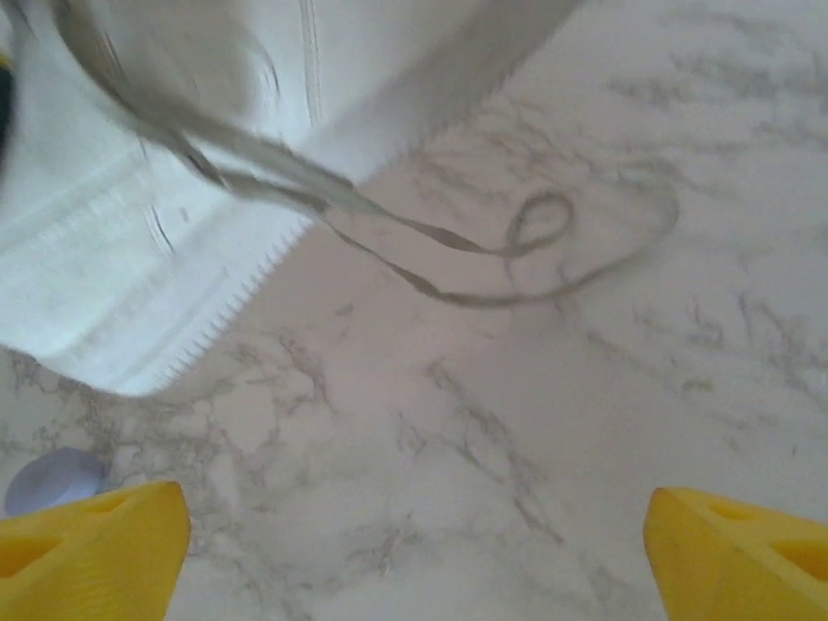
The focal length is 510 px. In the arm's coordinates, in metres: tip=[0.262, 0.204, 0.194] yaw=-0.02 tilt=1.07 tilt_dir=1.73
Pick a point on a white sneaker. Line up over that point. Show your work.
White sneaker: at (131, 258)
Where the gripper would land: (538, 605)
Gap right in the image ≈ -0.099 m
Gap up in the image ≈ 0.086 m
Image right, in the arm's axes = (cos(yaw), sin(yaw)) = (cos(-0.02), sin(-0.02)) = (1.000, -0.020)
Image up, in the arm's axes = (-sin(yaw), cos(yaw)) = (0.020, 1.000)
Move = gap right · image right + gap up · image up = -0.099 · (1.000, -0.020) + 0.086 · (0.020, 1.000) = (-0.097, 0.088) m
New position = tip + move = (0.262, 0.204) + (-0.097, 0.088) = (0.165, 0.292) m
Length of the move = √((-0.097)² + 0.088²) = 0.131 m
Lined up already (within 0.02 m)? 0.131 ≥ 0.02, so no
